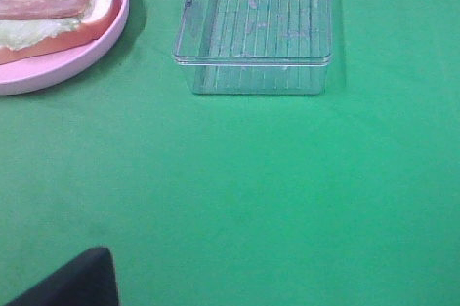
Moving straight along its axis, the tool tip reaches the level of the plate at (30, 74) after 12.7 inches.
Centering the tool tip on the plate calls for a sideways translation of 8.5 inches to the left.
